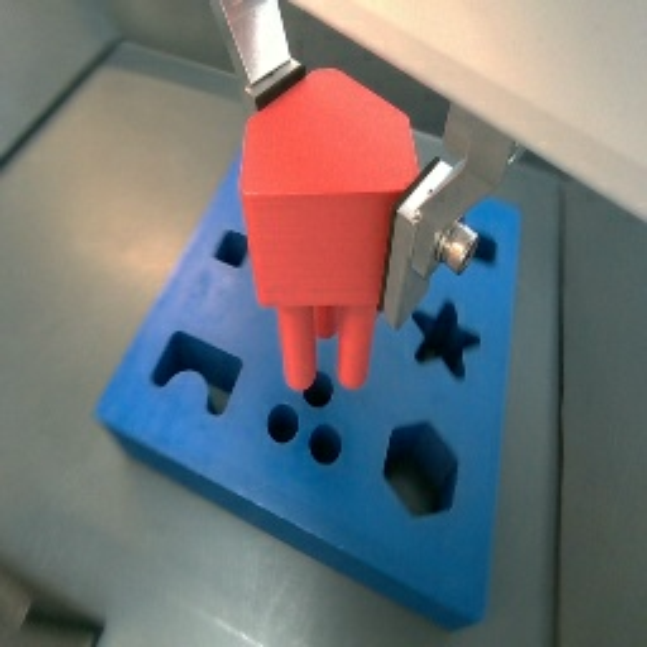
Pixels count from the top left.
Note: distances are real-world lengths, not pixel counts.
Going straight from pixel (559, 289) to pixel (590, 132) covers 327 mm.
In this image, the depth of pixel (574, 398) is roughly 286 mm.
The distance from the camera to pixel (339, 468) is 222 mm.
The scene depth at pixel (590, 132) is 65 mm.
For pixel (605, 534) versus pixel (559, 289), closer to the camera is pixel (605, 534).
